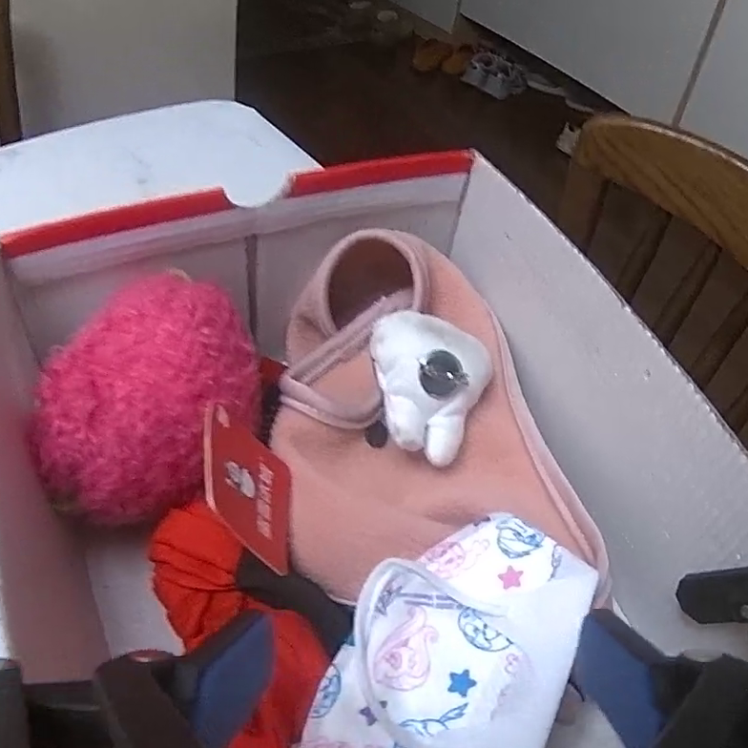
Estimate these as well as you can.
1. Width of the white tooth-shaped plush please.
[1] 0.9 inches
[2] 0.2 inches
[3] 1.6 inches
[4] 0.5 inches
3
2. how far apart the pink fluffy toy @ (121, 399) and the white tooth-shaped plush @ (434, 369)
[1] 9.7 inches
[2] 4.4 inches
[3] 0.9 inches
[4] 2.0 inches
2
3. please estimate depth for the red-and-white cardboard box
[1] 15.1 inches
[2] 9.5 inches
2
